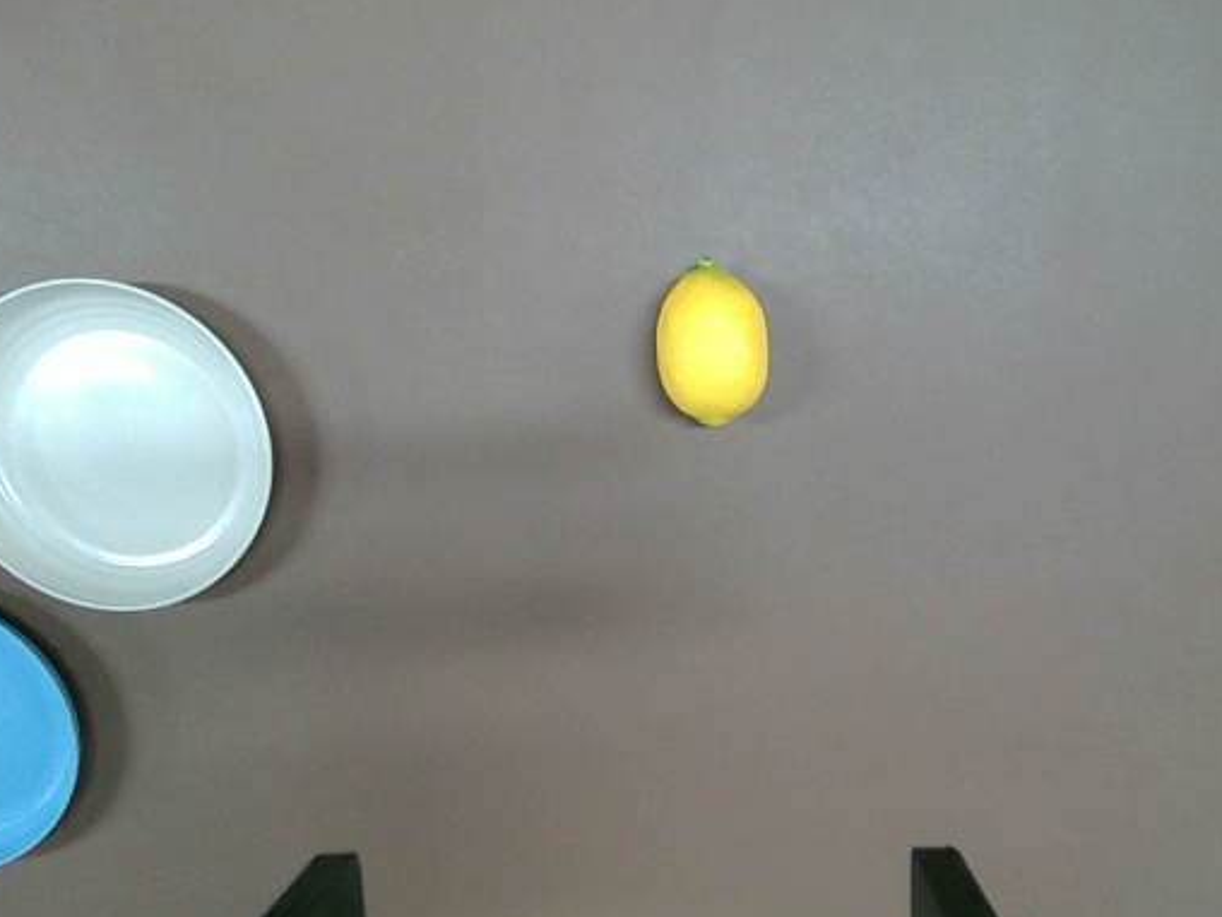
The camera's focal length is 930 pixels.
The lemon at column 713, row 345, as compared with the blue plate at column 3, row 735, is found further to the right in the image.
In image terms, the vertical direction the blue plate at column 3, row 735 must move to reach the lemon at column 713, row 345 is up.
